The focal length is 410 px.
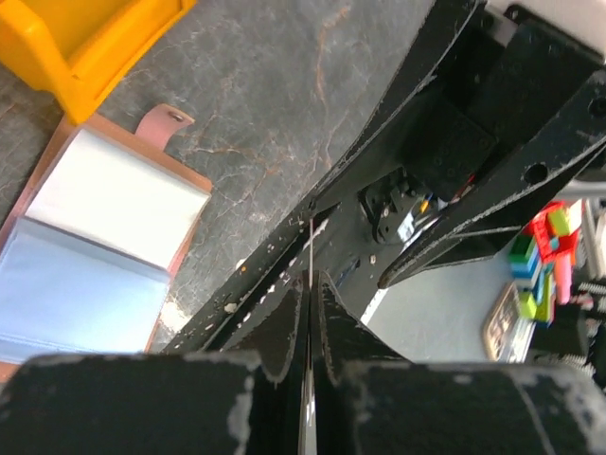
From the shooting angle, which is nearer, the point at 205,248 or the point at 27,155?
the point at 27,155

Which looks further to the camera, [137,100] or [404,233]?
[404,233]

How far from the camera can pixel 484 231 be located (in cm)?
19.6

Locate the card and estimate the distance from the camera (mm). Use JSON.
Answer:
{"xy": [310, 248], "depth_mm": 388}

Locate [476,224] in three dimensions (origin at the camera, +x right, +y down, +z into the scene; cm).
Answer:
(8.3, -0.2, 19.2)

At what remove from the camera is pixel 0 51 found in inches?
8.17

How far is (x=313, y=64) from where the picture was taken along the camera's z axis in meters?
0.396

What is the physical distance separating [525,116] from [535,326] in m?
0.805

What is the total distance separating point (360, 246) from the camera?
0.439m

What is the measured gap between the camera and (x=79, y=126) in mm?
224

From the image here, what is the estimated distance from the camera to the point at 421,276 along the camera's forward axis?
0.529 metres

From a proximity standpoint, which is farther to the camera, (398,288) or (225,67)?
(398,288)

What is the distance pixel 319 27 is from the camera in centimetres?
40.3

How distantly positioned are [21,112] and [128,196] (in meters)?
0.071

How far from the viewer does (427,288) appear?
539 millimetres

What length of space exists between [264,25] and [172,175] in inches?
6.86

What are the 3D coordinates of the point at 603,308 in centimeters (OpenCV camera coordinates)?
(233.8, 63.0, 308.2)

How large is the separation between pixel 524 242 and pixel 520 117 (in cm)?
66.0
